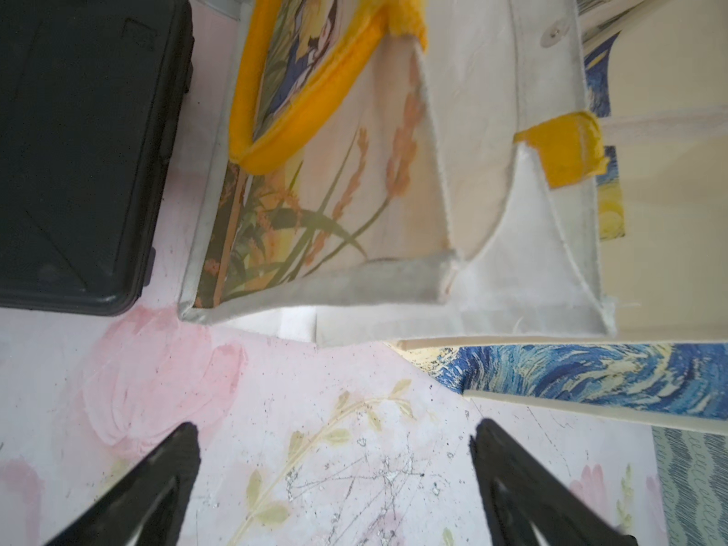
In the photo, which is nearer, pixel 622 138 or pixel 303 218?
pixel 303 218

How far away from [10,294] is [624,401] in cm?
41.1

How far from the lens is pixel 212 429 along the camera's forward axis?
0.240 m

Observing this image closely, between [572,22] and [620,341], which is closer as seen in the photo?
[572,22]

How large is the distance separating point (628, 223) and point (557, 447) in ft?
1.337

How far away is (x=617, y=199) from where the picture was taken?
0.702 feet

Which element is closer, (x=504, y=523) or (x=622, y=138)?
(x=504, y=523)

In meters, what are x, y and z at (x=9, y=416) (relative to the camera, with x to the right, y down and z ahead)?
(-0.226, 0.086, 0.177)

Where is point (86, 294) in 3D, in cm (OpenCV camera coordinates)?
(-15.7, 1.1, 16.0)

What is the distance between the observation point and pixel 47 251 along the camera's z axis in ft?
0.496

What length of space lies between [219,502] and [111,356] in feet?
0.443

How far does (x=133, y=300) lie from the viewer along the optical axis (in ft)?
0.631

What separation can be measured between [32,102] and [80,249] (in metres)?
0.083

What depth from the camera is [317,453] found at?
28.4 cm

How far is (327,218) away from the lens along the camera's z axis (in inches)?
4.56

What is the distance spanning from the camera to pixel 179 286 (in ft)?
0.787

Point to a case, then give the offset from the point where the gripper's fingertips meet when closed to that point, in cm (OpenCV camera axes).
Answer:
(25, 141), offset (-17.9, -11.7, 5.5)

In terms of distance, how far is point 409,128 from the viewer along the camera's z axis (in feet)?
0.277
